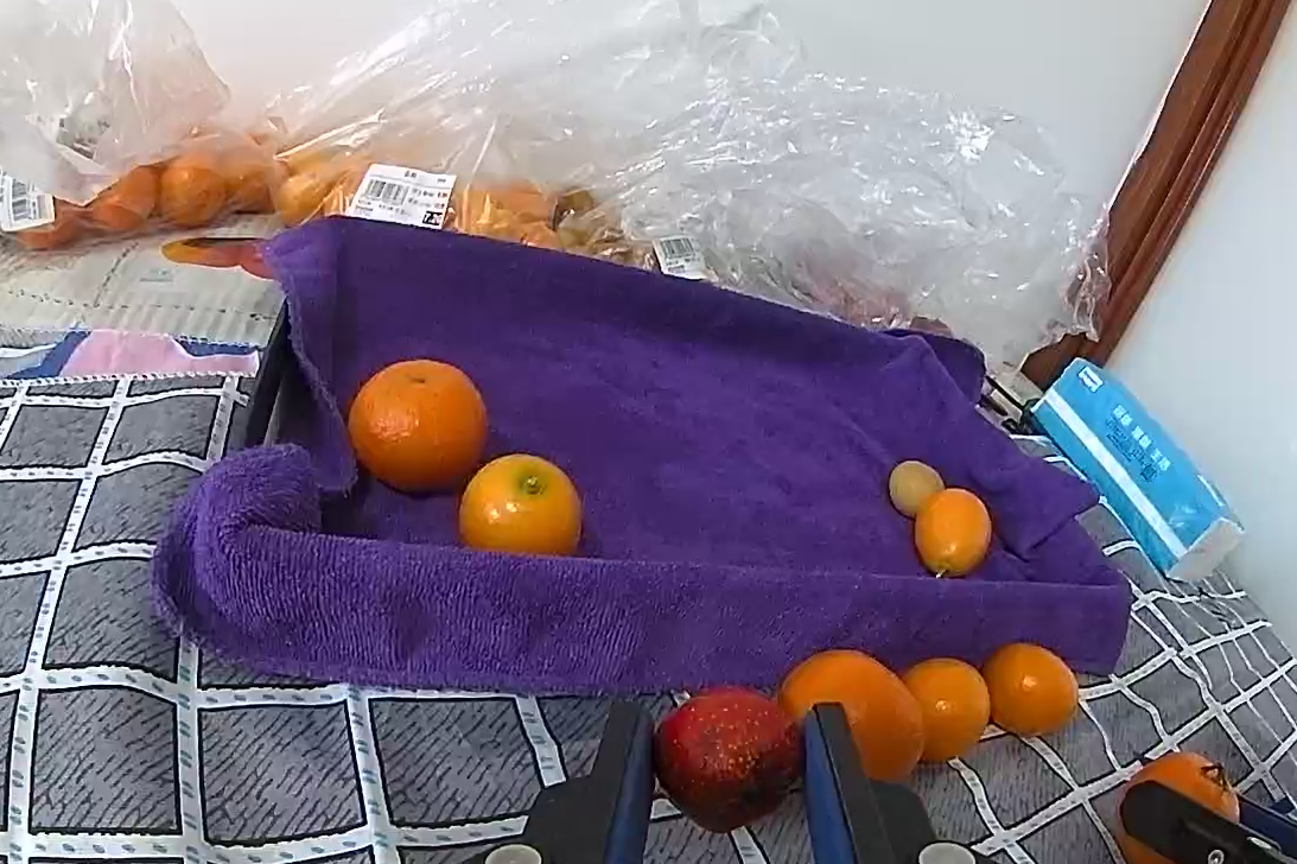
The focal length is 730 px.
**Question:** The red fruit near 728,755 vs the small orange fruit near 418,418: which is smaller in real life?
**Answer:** The red fruit

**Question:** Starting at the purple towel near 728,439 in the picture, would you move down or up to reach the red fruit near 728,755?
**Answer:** Down

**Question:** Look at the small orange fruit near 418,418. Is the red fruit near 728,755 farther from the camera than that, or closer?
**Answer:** Closer

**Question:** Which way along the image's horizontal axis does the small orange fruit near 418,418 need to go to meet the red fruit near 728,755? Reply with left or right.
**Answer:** Right

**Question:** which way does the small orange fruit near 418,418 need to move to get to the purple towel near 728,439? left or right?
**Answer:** Right

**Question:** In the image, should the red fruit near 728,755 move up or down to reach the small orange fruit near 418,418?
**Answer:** Up

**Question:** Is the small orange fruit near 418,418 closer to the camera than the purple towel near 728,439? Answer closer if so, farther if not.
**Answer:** Closer

